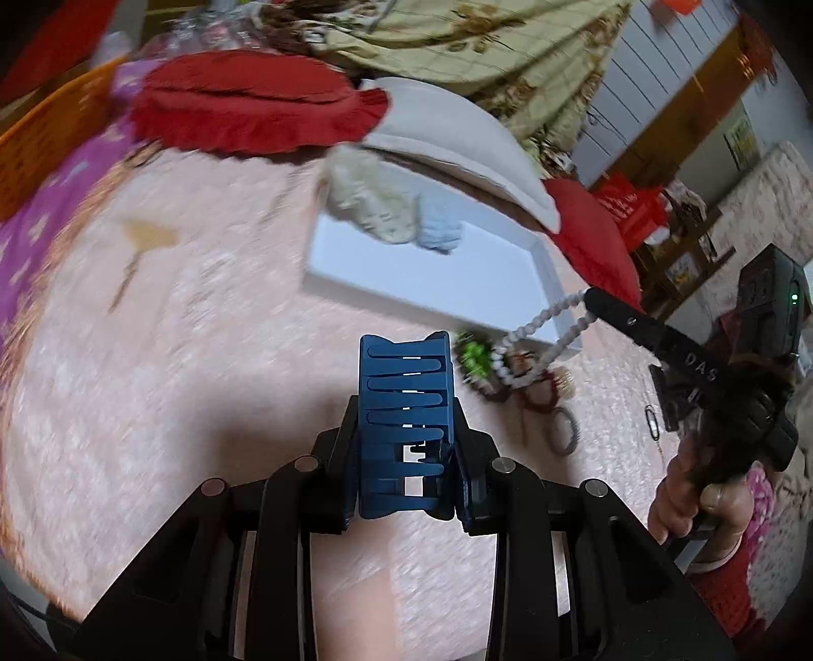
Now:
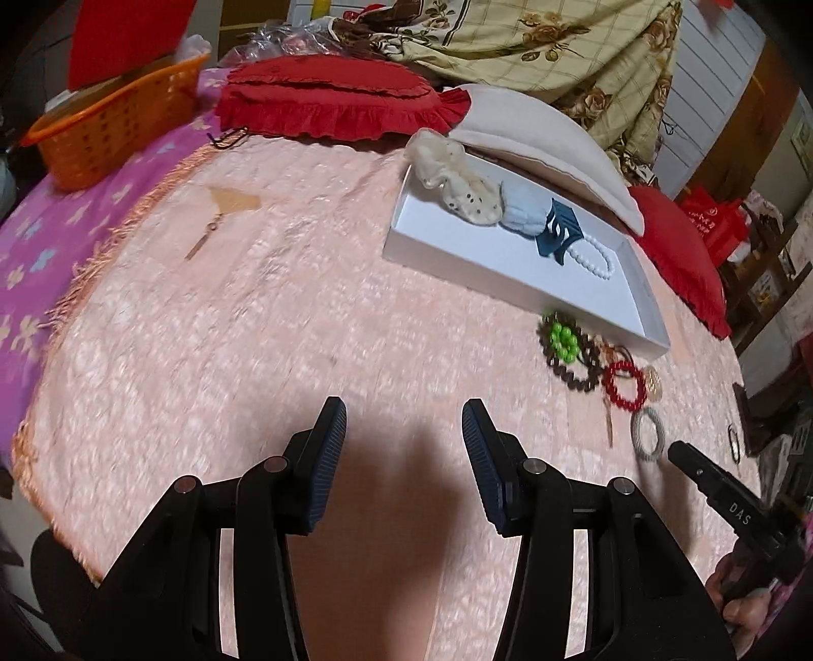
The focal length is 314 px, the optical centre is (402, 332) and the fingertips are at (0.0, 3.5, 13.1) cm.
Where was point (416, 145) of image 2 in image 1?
[333, 163]
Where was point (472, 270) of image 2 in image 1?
[388, 301]
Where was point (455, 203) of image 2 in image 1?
[369, 222]
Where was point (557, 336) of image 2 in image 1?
[471, 354]
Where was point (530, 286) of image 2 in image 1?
[445, 311]
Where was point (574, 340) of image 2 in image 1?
[487, 356]
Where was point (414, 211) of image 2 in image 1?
[329, 235]
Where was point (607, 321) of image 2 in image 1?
[519, 334]
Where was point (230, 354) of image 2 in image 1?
[175, 414]
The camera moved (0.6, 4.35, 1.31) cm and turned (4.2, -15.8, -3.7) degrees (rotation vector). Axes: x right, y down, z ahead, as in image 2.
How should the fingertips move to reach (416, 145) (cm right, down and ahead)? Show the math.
Match in image 1: (333, 163)
Lens distortion: too large to triangulate
Depth ≈ 27.0 cm
Right of the camera ≈ 1.4 cm
Down from the camera ≈ -18.5 cm
From the fingertips = (right, down, depth) - fingertips = (1.4, -18.5, 27.0) - (0.0, 3.5, 13.1) = (1.4, -22.0, 13.9) cm
Between the fingers? no
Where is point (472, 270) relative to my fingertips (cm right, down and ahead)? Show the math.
Match in image 1: (388, 301)
Lens distortion: small
With the camera's turn undone = (388, 301) rotated by (-4.2, 15.8, 3.7) degrees = (477, 326)
Parallax in y = 326 - 270 = 56 px
Pixels from centre = 326 - 332 = -6 px
Depth = (focal length * move down - pixels from centre * move ahead) / parallax = (314 * 4.35 - (-6) * 1.31) / 56 = (1365.9 - (-7.86)) / 56 = 1373.76 / 56 = 24.5 cm
Right of the camera ≈ 5.7 cm
Down from the camera ≈ -5.0 cm
From the fingertips = (right, down, depth) - fingertips = (5.7, -5.0, 24.5) - (0.0, 3.5, 13.1) = (5.7, -8.5, 11.4) cm
Between the fingers? no
